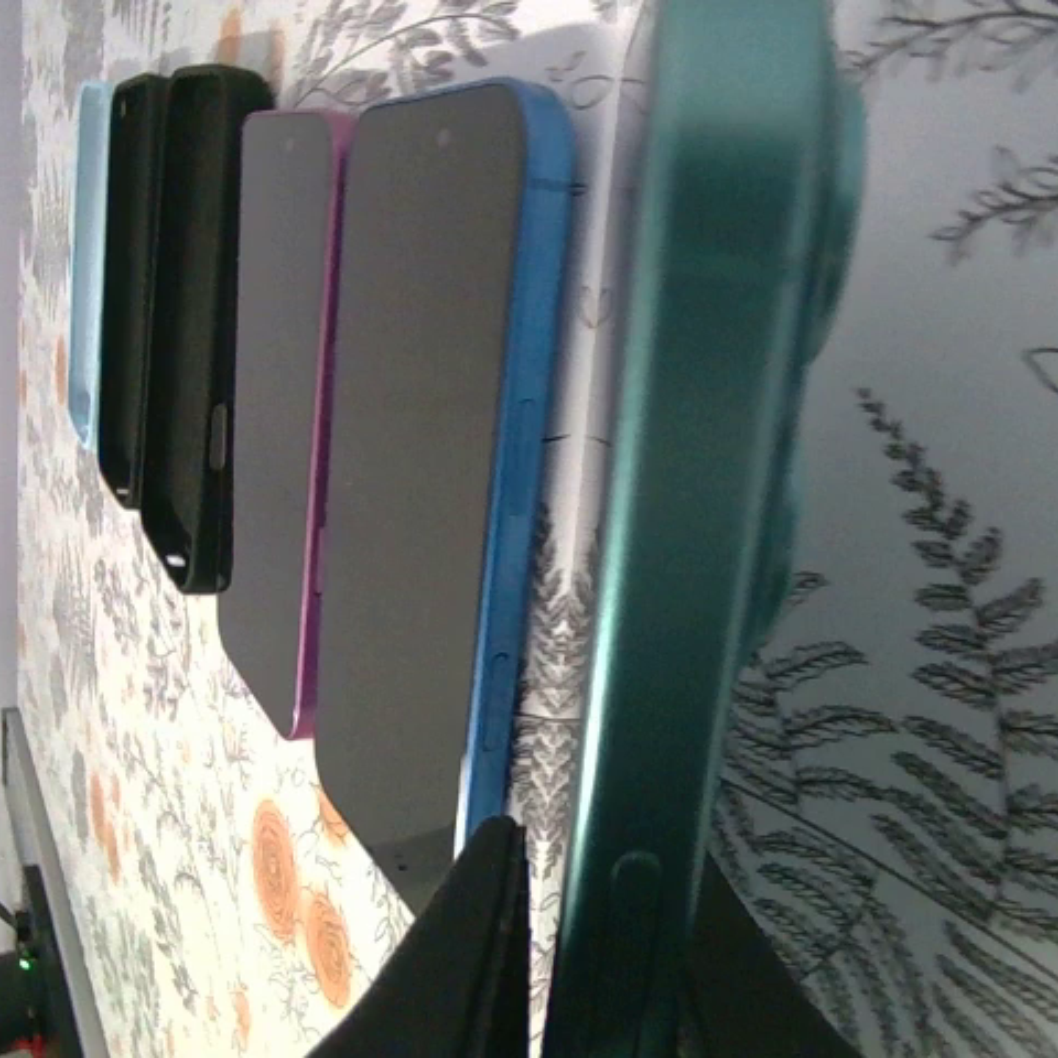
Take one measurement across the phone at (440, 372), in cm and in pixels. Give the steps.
Actual size ≈ 14.4 cm
Endpoints: (393, 882), (468, 84)
Size in the image = √((468 − 393)² + (882 − 84)²) = 802 px
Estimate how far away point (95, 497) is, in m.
0.473
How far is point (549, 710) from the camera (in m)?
0.154
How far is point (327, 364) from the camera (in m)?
0.201
